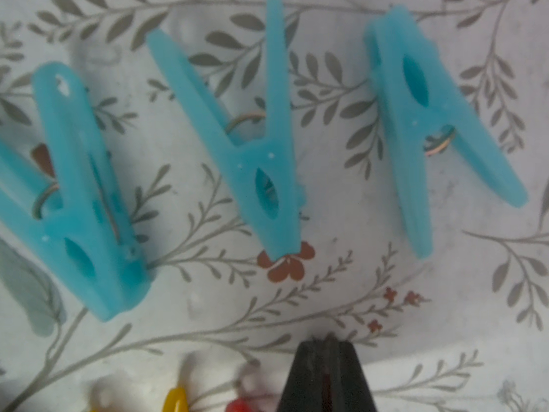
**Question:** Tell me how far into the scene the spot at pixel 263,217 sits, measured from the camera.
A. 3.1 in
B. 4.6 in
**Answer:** A

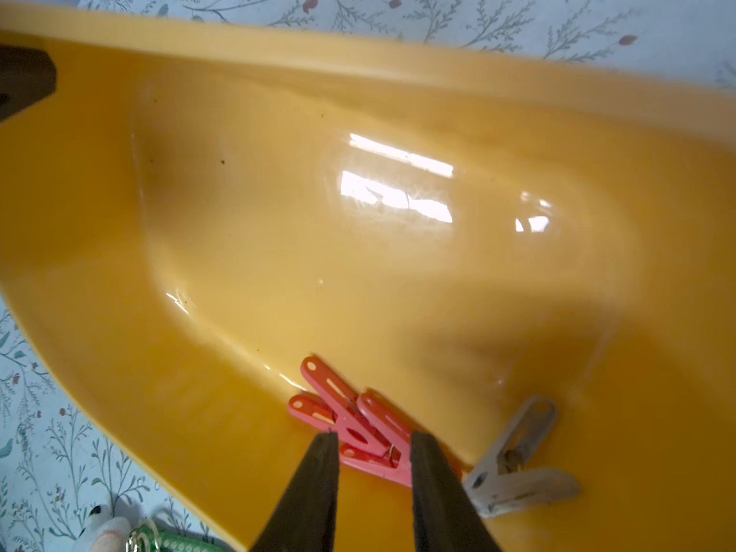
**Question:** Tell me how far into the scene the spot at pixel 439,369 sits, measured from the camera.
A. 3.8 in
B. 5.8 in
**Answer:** B

